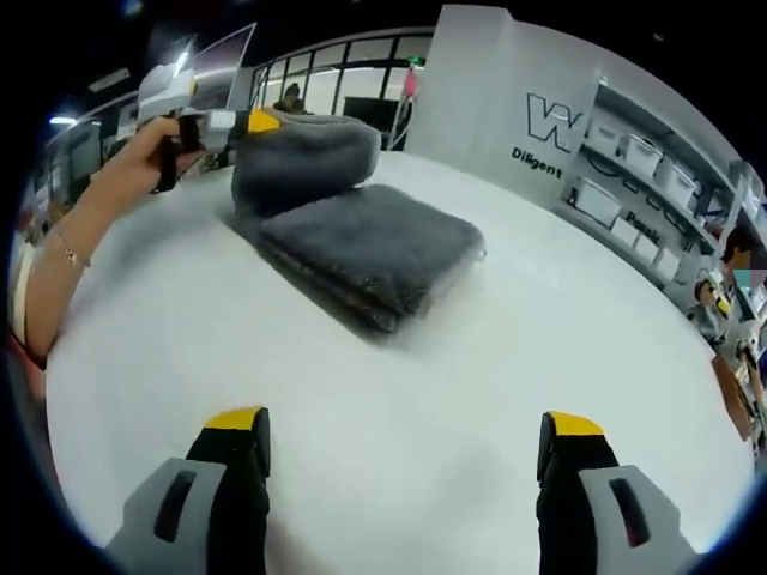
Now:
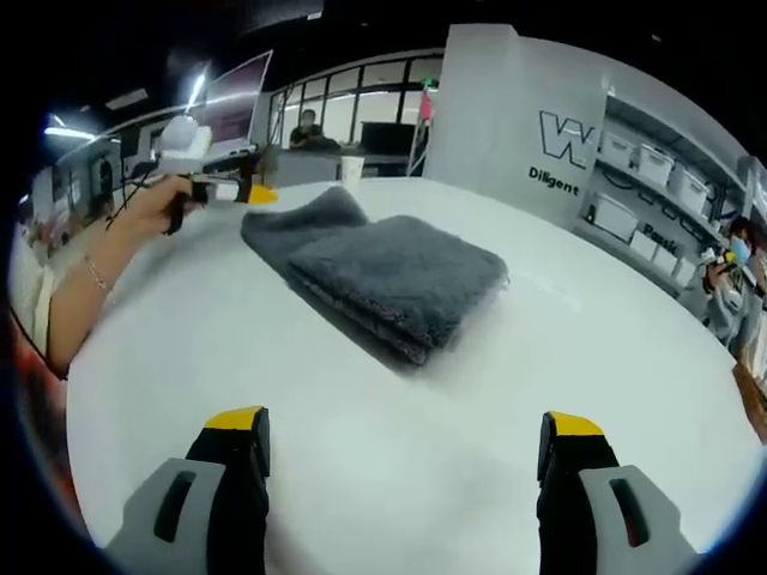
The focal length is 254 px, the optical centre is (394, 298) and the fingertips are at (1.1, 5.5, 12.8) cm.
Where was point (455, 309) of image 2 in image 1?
[427, 275]
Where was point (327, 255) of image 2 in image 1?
[298, 222]
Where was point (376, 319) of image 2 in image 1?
[345, 285]
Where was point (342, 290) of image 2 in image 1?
[311, 257]
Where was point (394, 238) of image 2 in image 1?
[367, 206]
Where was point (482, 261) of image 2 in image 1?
[456, 230]
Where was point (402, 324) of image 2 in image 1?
[370, 288]
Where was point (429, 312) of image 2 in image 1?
[400, 277]
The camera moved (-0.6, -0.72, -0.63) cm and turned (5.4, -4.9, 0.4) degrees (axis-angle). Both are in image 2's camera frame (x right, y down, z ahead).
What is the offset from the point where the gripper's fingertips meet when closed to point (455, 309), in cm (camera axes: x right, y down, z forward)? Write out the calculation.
Match in image 1: (427, 275)
Lens distortion: small
Without the rotation = (427, 275) rotated by (-5.4, 4.9, -0.4) degrees = (449, 299)
Disparity in y = 299 - 309 = -10 px
Pixels from centre = 299 - 298 = 1 px
Depth = (focal length * move down - pixels from centre * move ahead) / disparity = (254 * (-0.72) - 1 * (-0.63)) / (-10) = (-182.88 - (-0.63)) / (-10) = -182.25 / (-10) = 18.2 cm
Right of the camera = (x - centre x) * depth / focal length = (455 - 394) * 18.2 / 254 = 4.4 cm
Down from the camera = (y - centre y) * depth / focal length = (309 - 298) * 18.2 / 254 = 0.8 cm
Offset = (right, down, depth) - fingertips = (4.4, 0.8, 18.2) - (1.1, 5.5, 12.8) = (3.3, -4.7, 5.4) cm
Is that point where the fingertips would close? no
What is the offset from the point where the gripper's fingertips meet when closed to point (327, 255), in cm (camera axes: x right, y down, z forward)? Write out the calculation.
Match in image 1: (298, 222)
Lens distortion: small
Without the rotation = (298, 222) rotated by (-5.4, 4.9, -0.4) degrees = (324, 250)
Disparity in y = 250 - 255 = -5 px, too small to triangulate
Depth ≈ 22.0 cm
Right of the camera ≈ -6.0 cm
Down from the camera ≈ -3.8 cm
Offset = (right, down, depth) - fingertips = (-6.0, -3.8, 22.0) - (1.1, 5.5, 12.8) = (-7.1, -9.3, 9.2) cm
Is that point where the fingertips would close? no
